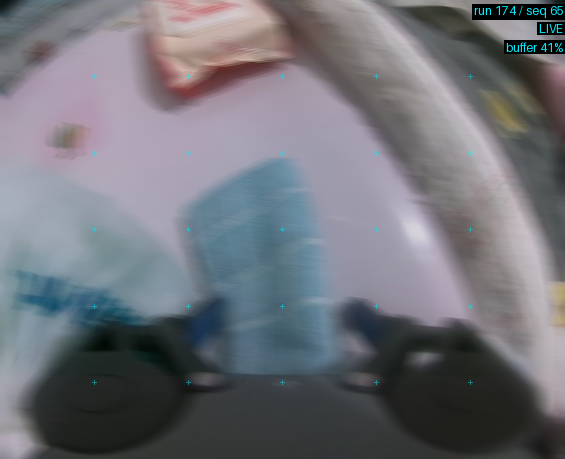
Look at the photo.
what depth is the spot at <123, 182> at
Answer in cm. The depth of the spot at <123, 182> is 17.2 centimetres.
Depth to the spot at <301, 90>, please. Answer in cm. Along the camera's viewing axis, the spot at <301, 90> is 20.4 centimetres out.
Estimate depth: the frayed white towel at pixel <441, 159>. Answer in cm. The frayed white towel at pixel <441, 159> appears at a camera distance of 16.1 centimetres.
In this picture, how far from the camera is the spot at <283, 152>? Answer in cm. Along the camera's viewing axis, the spot at <283, 152> is 18.6 centimetres out.
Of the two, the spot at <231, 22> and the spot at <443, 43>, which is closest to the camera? In this photo, of the spot at <231, 22> and the spot at <443, 43>, the one closer to the camera is the spot at <231, 22>.
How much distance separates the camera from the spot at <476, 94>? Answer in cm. Measured from the camera, the spot at <476, 94> is 18.8 centimetres away.
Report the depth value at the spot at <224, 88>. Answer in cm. From where the picture was taken, the spot at <224, 88> is about 20.3 centimetres away.
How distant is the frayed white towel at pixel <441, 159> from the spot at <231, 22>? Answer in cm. In the real scene, the spot at <231, 22> and the frayed white towel at pixel <441, 159> are separated by 20.2 centimetres, point to point.
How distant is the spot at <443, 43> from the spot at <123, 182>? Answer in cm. A straight line from the spot at <123, 182> to the spot at <443, 43> would be 36.0 centimetres long.
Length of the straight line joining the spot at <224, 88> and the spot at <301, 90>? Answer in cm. From the spot at <224, 88> to the spot at <301, 90> it is 6.7 centimetres.
